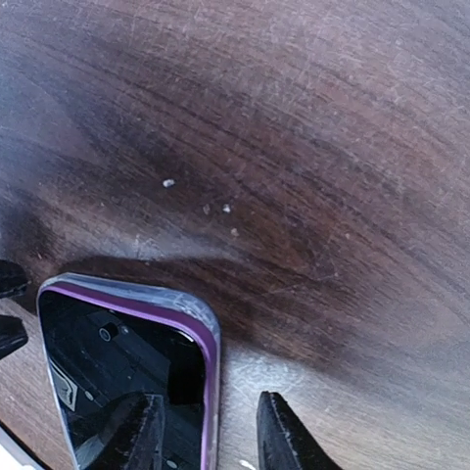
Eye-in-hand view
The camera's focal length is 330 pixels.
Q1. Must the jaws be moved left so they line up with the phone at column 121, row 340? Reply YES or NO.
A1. YES

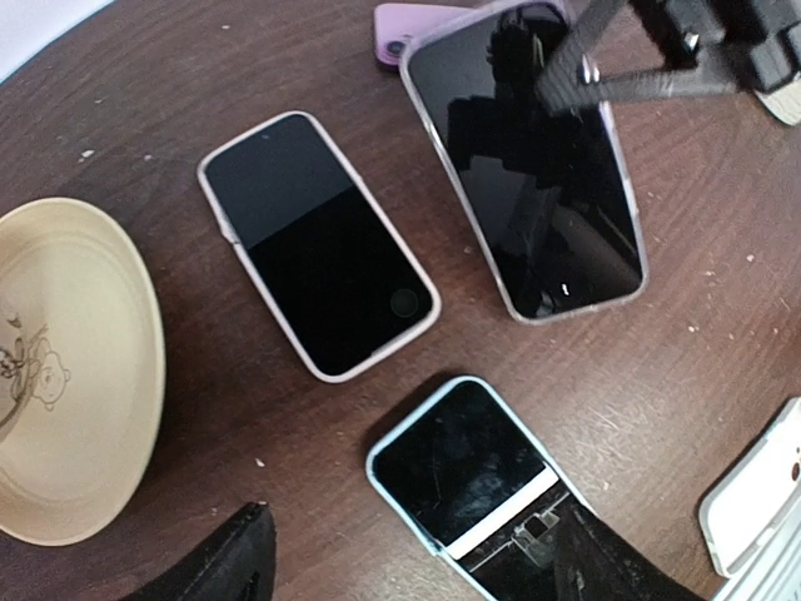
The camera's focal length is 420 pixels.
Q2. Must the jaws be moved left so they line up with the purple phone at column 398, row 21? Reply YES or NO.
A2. YES

